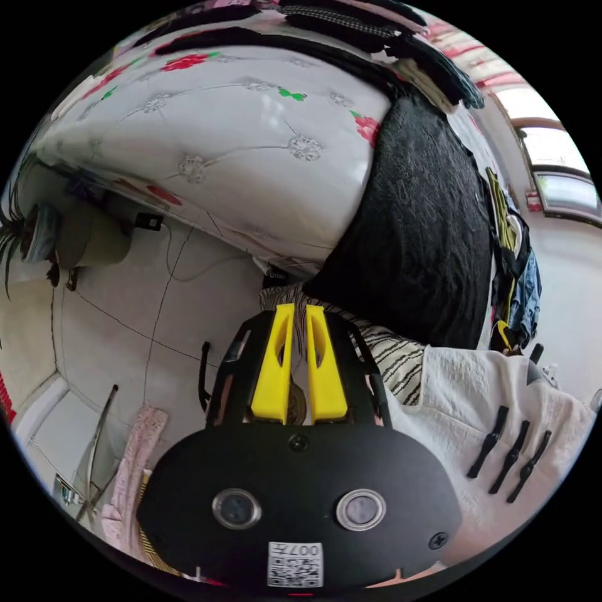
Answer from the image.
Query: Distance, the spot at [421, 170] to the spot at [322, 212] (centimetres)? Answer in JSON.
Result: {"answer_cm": 21.7}
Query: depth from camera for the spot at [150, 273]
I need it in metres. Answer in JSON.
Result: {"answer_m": 0.714}
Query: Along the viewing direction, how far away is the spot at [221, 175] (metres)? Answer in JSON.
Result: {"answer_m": 0.136}
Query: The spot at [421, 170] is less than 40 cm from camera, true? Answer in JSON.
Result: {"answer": true}
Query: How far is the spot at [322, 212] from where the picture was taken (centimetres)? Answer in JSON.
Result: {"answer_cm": 16.6}
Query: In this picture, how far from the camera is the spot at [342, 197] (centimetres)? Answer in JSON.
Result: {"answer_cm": 16.2}
